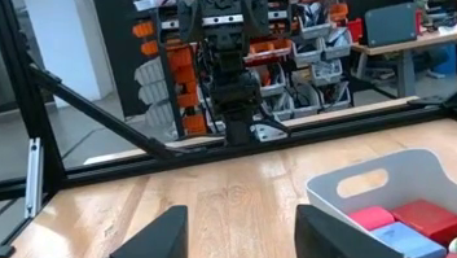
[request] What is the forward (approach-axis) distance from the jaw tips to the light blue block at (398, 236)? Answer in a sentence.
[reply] The fingertips would draw level with the light blue block at (398, 236) after a forward move of 9.0 inches.
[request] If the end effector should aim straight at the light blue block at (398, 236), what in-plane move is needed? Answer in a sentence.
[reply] The gripper is lined up with the light blue block at (398, 236) once it moves 6.6 inches right and 5.8 inches down.
